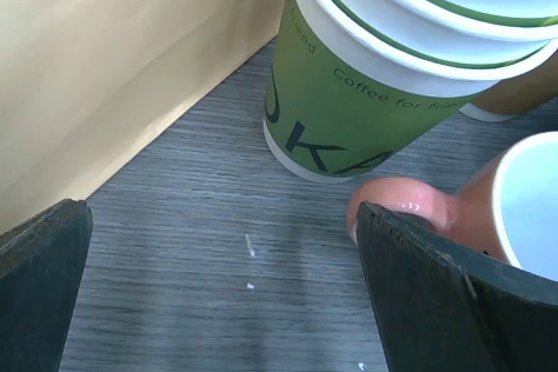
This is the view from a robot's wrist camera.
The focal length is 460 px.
Input: Looking at the image, how far left or right of the fingertips is the lidless green cup near [352, 98]?
Output: Roughly 0.04m to the right for the lidless green cup near [352, 98].
Input: Tell me the along-axis distance from the gripper's tips to the lidless green cup near [352, 98].
Output: 0.03m in the pointing direction.
